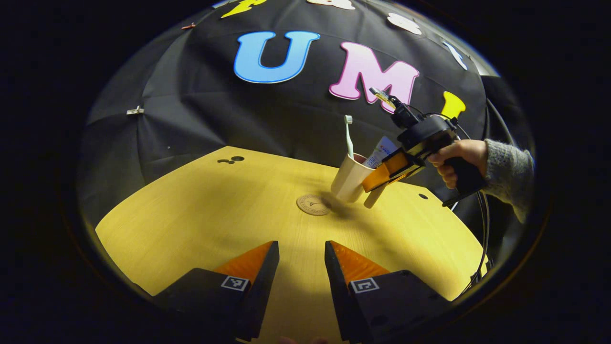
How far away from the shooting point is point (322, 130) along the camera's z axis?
1.887 ft

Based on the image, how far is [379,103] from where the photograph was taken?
18.86 inches

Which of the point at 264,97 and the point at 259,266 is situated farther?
the point at 264,97

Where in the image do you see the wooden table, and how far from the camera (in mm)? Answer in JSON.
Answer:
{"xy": [215, 205], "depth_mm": 287}

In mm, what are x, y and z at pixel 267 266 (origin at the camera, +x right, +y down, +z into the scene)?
(-29, 83, 98)

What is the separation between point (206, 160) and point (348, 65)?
2.145 feet

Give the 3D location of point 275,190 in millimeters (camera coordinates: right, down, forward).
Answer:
(-79, 49, 411)

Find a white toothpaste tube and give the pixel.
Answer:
(382,150)

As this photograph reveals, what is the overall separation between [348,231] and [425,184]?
0.73m

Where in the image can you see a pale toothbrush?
(349, 135)

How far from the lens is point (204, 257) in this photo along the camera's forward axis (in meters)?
0.16

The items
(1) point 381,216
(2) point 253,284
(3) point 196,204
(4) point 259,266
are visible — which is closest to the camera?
(2) point 253,284

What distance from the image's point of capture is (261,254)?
0.384 ft

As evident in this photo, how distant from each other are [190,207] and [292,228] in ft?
0.74

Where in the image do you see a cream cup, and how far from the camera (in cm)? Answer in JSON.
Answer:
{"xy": [349, 179], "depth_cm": 31.7}

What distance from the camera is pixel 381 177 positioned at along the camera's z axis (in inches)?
10.34

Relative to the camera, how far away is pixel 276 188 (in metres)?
0.43

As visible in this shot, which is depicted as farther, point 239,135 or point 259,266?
point 239,135

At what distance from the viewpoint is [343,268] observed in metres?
0.10

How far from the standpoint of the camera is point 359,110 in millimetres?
506

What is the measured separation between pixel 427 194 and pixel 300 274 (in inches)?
31.11

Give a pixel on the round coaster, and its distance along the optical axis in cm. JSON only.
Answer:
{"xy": [313, 204], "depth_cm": 38.3}
